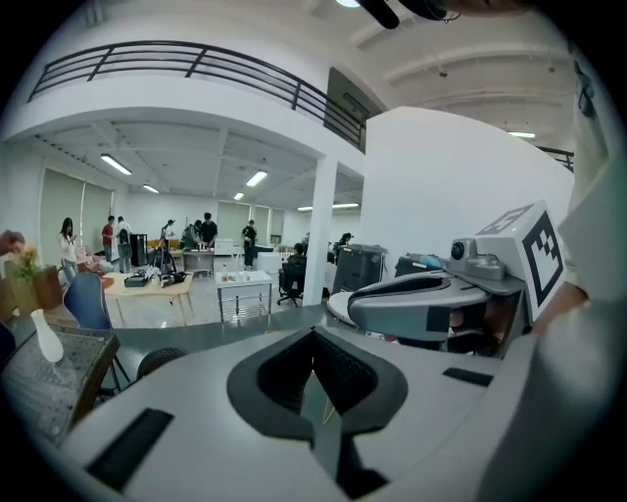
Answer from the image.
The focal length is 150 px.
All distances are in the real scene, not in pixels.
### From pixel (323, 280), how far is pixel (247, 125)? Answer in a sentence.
The distance from pixel (323, 280) to pixel (247, 125) is 2.56 m.

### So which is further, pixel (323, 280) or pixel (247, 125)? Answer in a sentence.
Of pixel (323, 280) and pixel (247, 125), the camera is farther from pixel (323, 280).

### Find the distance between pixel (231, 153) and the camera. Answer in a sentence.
The distance between the lens and pixel (231, 153) is 2.47 m.

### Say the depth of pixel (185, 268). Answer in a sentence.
Judging by eye, pixel (185, 268) is 3.51 m from the camera.

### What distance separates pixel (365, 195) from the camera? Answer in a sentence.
The depth of pixel (365, 195) is 2.78 m.

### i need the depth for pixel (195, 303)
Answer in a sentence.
In camera coordinates, pixel (195, 303) has a depth of 2.36 m.

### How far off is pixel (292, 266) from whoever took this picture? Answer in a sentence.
Seen from the camera, pixel (292, 266) lies at a depth of 2.64 m.

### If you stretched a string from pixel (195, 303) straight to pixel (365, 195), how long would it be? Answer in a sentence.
The distance of pixel (195, 303) from pixel (365, 195) is about 4.00 m.

